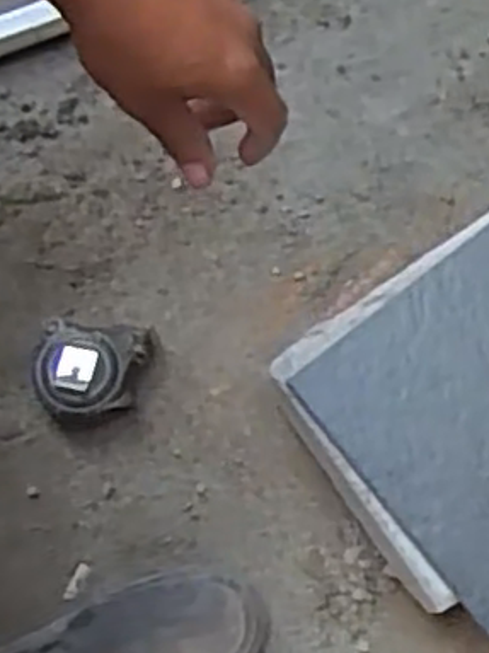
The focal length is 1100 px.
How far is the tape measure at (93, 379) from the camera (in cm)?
78.7
